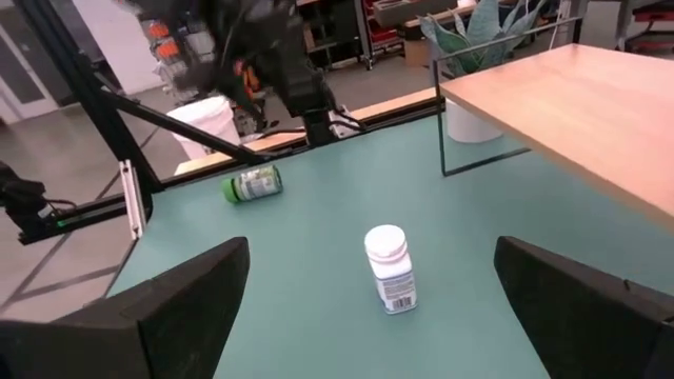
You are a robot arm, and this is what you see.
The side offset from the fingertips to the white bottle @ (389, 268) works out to 35 mm right.
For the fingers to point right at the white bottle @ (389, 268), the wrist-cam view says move down.
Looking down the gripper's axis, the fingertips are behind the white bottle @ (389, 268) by 175 mm.
